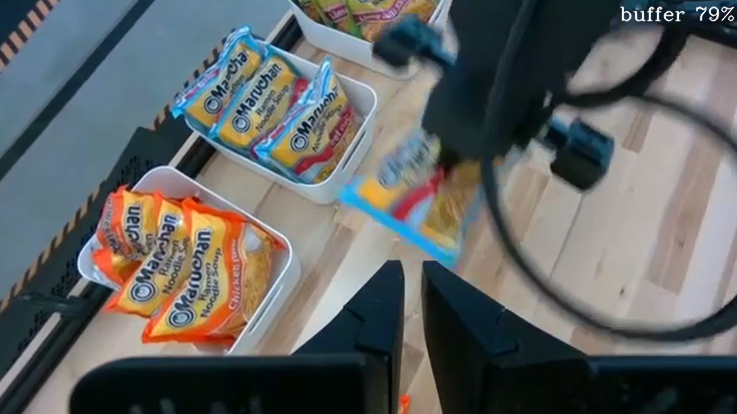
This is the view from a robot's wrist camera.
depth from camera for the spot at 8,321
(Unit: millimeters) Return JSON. {"estimate_mm": 1281}
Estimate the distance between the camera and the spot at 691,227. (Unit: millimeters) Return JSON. {"estimate_mm": 444}
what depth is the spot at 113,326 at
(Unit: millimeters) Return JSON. {"estimate_mm": 448}
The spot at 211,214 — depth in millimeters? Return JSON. {"estimate_mm": 371}
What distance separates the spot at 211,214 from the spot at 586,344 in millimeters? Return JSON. {"estimate_mm": 412}
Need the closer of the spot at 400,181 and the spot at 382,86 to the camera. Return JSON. {"estimate": "spot at 400,181"}
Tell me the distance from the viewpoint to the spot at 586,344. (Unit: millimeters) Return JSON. {"estimate_mm": 408}
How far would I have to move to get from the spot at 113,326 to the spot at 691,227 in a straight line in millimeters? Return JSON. {"estimate_mm": 688}
